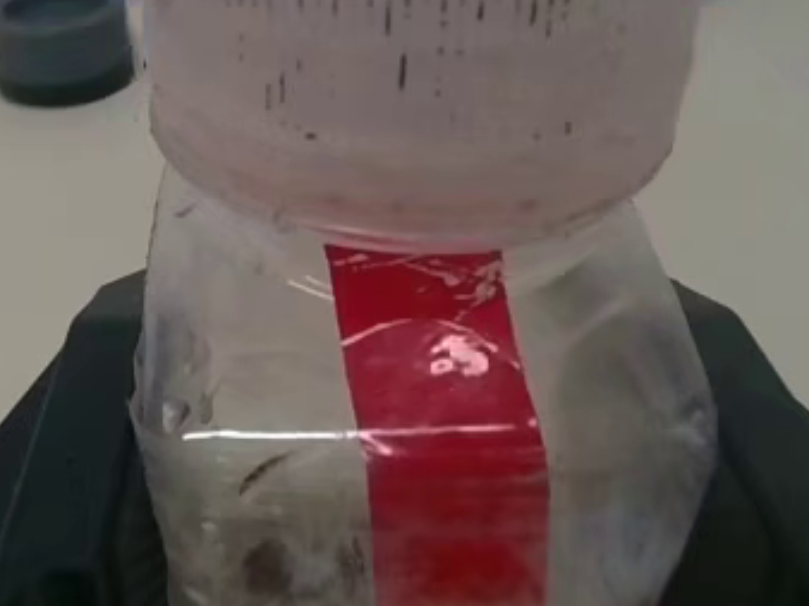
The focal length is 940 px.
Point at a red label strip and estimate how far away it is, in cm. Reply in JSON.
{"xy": [458, 487], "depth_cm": 5.9}
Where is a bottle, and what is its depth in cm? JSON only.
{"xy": [422, 408], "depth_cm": 6.0}
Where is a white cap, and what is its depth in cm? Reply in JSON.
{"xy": [443, 61], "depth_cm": 5.6}
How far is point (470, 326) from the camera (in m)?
0.062
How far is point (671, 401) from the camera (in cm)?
6.2
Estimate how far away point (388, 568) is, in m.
0.062
